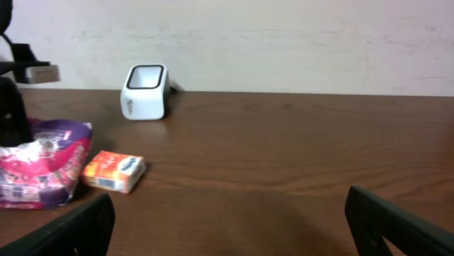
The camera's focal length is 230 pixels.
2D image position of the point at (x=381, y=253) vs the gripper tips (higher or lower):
lower
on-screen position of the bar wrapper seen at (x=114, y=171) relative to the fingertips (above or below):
above
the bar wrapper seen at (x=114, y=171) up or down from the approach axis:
down
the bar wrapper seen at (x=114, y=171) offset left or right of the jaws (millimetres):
left 151
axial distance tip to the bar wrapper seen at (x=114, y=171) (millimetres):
186
